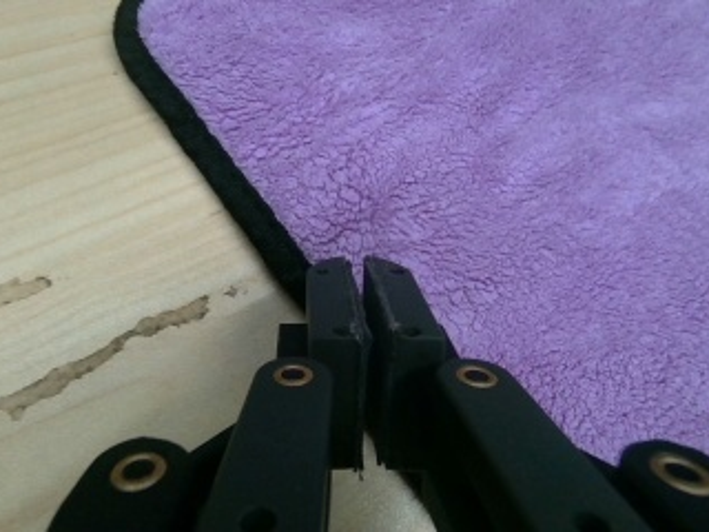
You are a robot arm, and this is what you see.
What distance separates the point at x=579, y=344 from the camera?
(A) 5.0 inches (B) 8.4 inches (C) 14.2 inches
A
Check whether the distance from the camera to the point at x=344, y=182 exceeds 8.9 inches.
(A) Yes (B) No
B
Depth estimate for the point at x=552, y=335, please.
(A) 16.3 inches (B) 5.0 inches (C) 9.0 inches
B
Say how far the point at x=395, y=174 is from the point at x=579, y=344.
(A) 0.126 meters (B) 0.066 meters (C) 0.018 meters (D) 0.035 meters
B
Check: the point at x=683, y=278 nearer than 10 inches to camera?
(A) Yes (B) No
A
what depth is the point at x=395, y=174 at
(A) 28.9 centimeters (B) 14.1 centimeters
B
